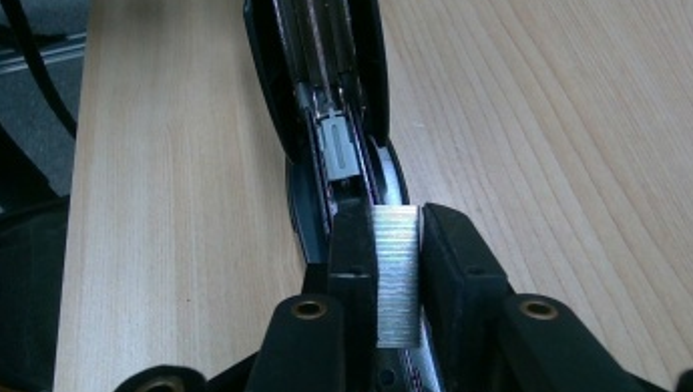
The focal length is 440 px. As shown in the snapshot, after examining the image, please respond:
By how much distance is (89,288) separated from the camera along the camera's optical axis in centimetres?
19.8

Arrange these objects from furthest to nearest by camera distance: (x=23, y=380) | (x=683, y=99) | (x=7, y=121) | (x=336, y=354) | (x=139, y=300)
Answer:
(x=7, y=121)
(x=23, y=380)
(x=683, y=99)
(x=139, y=300)
(x=336, y=354)

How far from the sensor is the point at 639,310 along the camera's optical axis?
0.170 m

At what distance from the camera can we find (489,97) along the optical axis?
22.9 centimetres

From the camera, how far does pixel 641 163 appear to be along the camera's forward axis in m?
0.202

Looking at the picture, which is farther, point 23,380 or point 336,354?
point 23,380

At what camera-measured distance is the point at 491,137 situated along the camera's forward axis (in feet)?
0.711

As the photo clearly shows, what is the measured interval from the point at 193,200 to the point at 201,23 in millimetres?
126

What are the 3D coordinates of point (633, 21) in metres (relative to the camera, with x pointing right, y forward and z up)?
(0.163, 0.245, 0.099)

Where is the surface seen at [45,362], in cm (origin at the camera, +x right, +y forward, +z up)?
(-17.6, 25.5, -9.8)

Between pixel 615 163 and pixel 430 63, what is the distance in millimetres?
107

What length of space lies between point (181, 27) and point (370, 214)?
23.3 centimetres

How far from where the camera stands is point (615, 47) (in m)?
0.237

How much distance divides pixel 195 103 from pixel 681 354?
0.836ft

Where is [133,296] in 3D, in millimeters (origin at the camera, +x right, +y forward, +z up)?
(-95, 194, -45)

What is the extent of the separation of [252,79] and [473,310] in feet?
0.692

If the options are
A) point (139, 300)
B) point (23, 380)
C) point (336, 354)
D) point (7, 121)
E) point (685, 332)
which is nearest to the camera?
point (336, 354)

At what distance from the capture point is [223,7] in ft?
0.928

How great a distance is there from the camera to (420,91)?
235 millimetres

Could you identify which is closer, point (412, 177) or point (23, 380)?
point (412, 177)

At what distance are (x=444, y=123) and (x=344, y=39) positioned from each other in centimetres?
7.8

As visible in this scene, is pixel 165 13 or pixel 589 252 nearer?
pixel 589 252

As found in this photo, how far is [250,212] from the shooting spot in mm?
210
